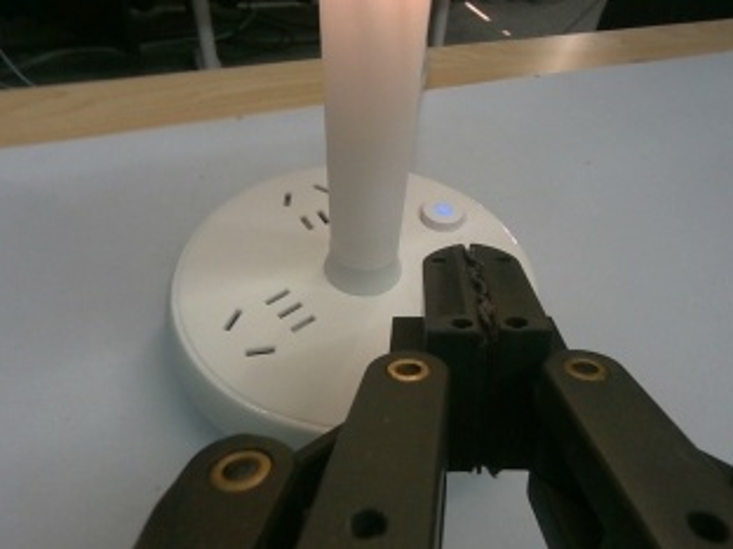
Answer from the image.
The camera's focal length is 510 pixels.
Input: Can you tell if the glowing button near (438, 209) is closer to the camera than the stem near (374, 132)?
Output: no
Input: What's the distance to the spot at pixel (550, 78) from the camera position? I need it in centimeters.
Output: 33.4
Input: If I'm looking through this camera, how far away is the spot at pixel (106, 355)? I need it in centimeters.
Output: 17.9
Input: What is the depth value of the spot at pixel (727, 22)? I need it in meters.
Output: 0.488
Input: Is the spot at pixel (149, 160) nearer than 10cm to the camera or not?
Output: no
